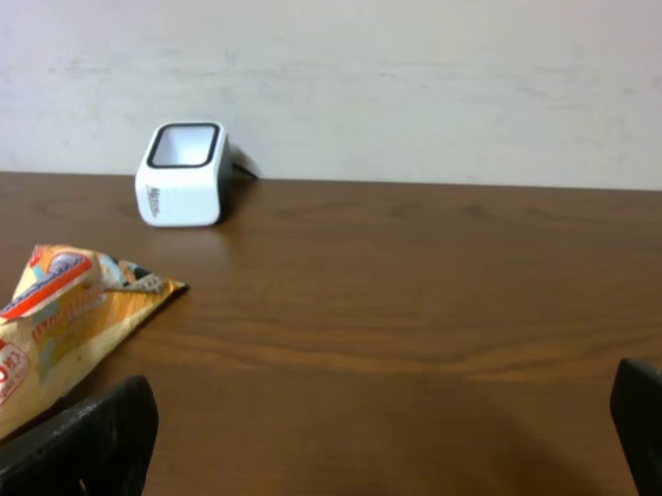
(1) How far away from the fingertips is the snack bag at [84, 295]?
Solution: 11.4 inches
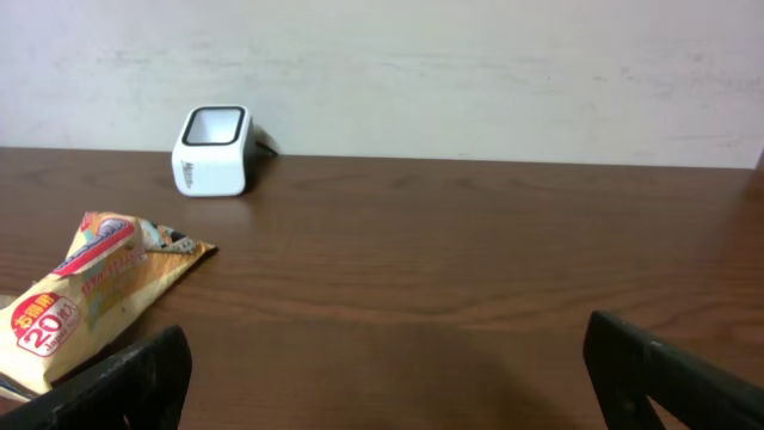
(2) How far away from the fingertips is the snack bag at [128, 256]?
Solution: 11.4 inches
